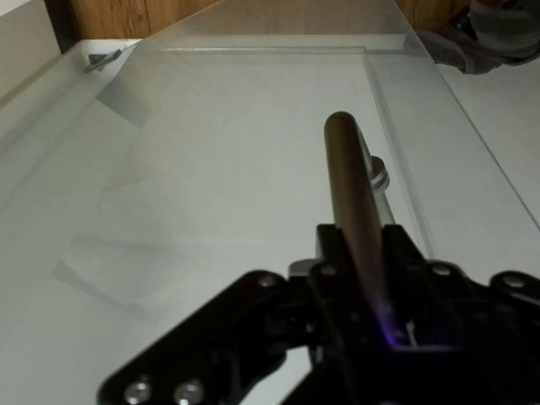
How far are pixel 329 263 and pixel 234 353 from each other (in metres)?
0.04

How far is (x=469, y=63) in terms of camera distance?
3.438 feet

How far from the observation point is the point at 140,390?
8.3 cm

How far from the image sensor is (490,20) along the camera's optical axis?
3.251 feet

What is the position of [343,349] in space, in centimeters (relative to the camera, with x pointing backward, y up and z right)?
(-8.6, -3.0, 1.5)

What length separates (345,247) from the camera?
0.477ft

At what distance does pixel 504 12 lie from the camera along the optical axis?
96.7 cm

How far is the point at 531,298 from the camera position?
111 millimetres

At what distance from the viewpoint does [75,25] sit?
4.019 feet

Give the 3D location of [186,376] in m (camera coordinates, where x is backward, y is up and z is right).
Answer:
(-0.087, -0.035, -0.017)

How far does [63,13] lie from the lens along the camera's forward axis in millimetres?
1152

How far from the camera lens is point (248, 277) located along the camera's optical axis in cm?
12.1

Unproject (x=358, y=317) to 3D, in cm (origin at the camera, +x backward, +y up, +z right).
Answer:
(-9.7, -2.6, 2.0)
